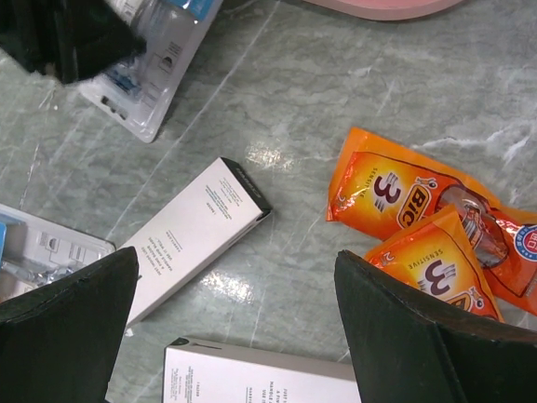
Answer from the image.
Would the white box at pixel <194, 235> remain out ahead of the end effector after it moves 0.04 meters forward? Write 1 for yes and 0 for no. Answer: 1
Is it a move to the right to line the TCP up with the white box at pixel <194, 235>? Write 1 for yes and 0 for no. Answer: 0
